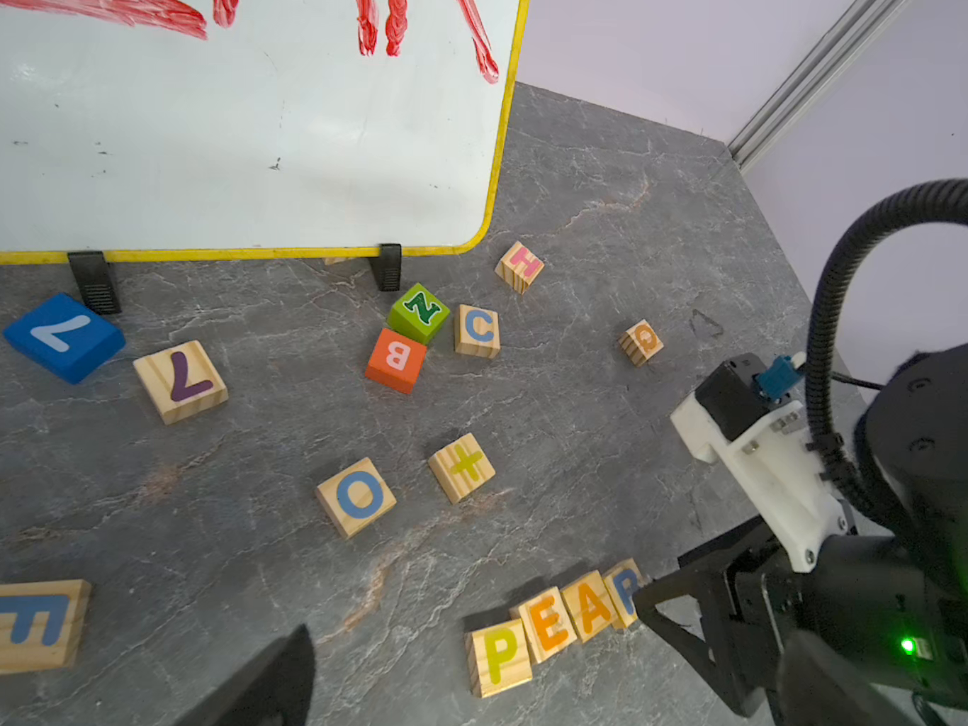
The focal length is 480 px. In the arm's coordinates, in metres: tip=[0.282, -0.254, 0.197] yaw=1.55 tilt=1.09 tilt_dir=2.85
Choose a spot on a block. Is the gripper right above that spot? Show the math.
Block: at (23, 634)
Going straight down, the gripper lands at: (357, 693)
Offset right in the image ≈ -0.129 m
Offset up in the image ≈ 0.016 m
Image right, in the arm's axes = (cos(yaw), sin(yaw)) = (cos(1.55), sin(1.55)) = (0.021, 1.000)
Image up, in the arm's axes = (-sin(yaw), cos(yaw)) = (-1.000, 0.021)
Move = offset right * image right + offset up * image up = -0.129 * (0.021, 1.000) + 0.016 * (-1.000, 0.021) = (-0.019, -0.129) m
Target = tip + move = (0.282, -0.254) + (-0.019, -0.129) = (0.263, -0.383) m
Length of the move = sqrt((-0.019)^2 + (-0.129)^2) = 0.130 m
Lined up (within 0.02 m)? 0.130 >= 0.02, so no
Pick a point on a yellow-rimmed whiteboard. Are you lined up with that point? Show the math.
Yellow-rimmed whiteboard: at (146, 118)
Going straight down, the gripper lands at: (357, 693)
Offset right in the image ≈ -0.152 m
Offset up in the image ≈ 0.214 m
Image right, in the arm's axes = (cos(yaw), sin(yaw)) = (cos(1.55), sin(1.55)) = (0.021, 1.000)
Image up, in the arm's axes = (-sin(yaw), cos(yaw)) = (-1.000, 0.021)
Move = offset right * image right + offset up * image up = -0.152 * (0.021, 1.000) + 0.214 * (-1.000, 0.021) = (-0.217, -0.148) m
Target = tip + move = (0.282, -0.254) + (-0.217, -0.148) = (0.065, -0.402) m
Length of the move = sqrt((-0.217)^2 + (-0.148)^2) = 0.263 m
Lined up (within 0.02 m)? 0.263 >= 0.02, so no
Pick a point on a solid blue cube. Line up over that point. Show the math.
Solid blue cube: at (61, 336)
Going straight down, the gripper lands at: (357, 693)
Offset right in the image ≈ -0.166 m
Offset up in the image ≈ 0.135 m
Image right, in the arm's axes = (cos(yaw), sin(yaw)) = (cos(1.55), sin(1.55)) = (0.021, 1.000)
Image up, in the arm's axes = (-sin(yaw), cos(yaw)) = (-1.000, 0.021)
Move = offset right * image right + offset up * image up = -0.166 * (0.021, 1.000) + 0.135 * (-1.000, 0.021) = (-0.138, -0.163) m
Target = tip + move = (0.282, -0.254) + (-0.138, -0.163) = (0.144, -0.417) m
Length of the move = sqrt((-0.138)^2 + (-0.163)^2) = 0.214 m
Already lined up (within 0.02 m)? 0.214 >= 0.02, so no
